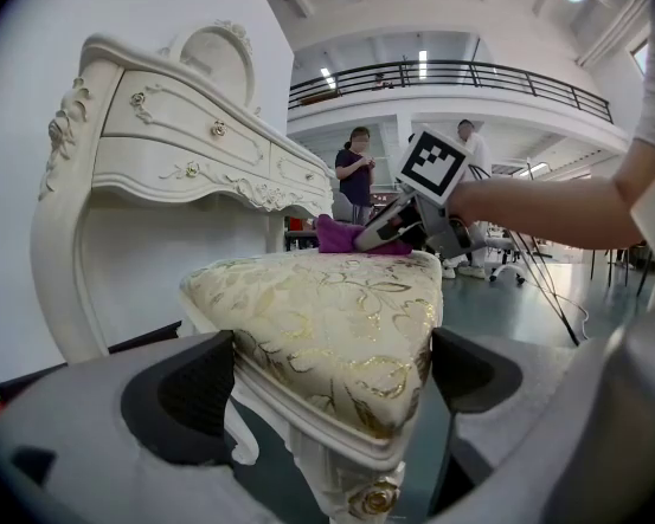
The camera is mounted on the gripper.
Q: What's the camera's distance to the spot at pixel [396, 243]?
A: It's 0.244 m away.
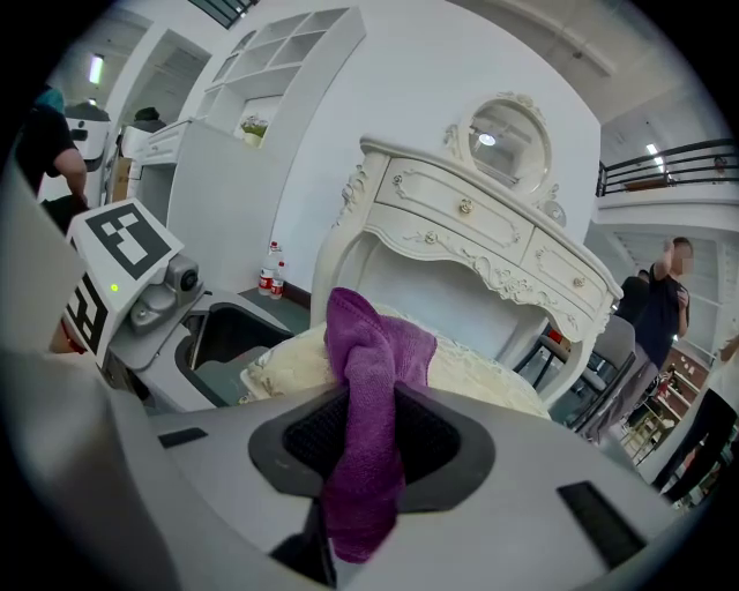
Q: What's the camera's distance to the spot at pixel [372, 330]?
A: It's 0.116 m away.
